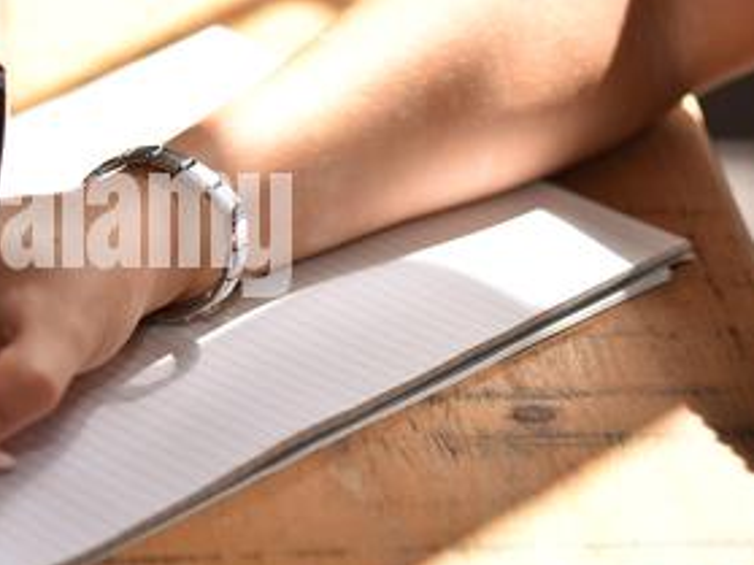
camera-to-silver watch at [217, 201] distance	1045 millimetres
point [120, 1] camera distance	1227 millimetres
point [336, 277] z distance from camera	1062 millimetres
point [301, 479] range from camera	966 millimetres
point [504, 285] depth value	1050 millimetres
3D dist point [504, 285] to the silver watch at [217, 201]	94 millimetres
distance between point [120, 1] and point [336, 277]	206 millimetres
